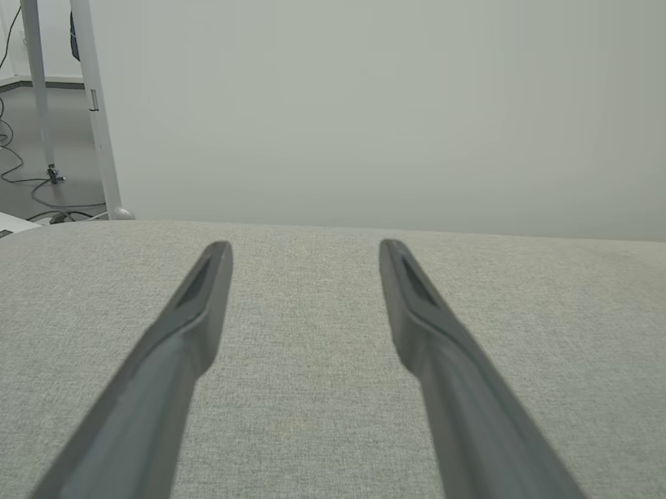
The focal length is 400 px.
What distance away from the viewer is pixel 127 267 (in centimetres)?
34.0

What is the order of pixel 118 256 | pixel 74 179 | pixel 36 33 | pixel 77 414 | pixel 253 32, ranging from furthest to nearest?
pixel 74 179 → pixel 36 33 → pixel 253 32 → pixel 118 256 → pixel 77 414

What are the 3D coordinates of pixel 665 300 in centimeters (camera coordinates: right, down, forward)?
(28.9, 4.4, 37.0)

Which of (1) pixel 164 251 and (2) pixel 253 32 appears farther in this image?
(2) pixel 253 32

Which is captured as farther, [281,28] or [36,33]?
[36,33]

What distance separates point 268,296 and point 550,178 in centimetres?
55.1

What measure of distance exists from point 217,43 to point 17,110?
196.8cm

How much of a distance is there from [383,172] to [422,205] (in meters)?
0.089

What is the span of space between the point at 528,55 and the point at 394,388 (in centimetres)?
53.8

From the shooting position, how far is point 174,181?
0.628 m

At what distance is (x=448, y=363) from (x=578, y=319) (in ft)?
1.015

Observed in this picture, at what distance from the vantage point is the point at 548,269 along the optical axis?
0.397m

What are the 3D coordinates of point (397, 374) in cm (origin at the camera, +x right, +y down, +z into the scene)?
(4.2, 8.1, 26.8)

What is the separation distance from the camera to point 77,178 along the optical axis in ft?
3.996

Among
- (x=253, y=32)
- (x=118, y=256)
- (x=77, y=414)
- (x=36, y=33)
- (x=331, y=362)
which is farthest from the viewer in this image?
(x=36, y=33)

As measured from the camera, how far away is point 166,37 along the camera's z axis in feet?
1.746

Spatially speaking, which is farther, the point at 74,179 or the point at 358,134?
the point at 74,179

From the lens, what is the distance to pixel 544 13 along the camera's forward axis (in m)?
0.550

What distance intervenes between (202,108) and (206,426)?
1.618 ft

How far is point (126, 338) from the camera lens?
269 millimetres

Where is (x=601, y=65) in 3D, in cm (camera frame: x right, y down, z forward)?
(38.5, -26.5, 58.8)

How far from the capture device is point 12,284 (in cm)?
31.3

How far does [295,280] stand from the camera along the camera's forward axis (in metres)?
0.344
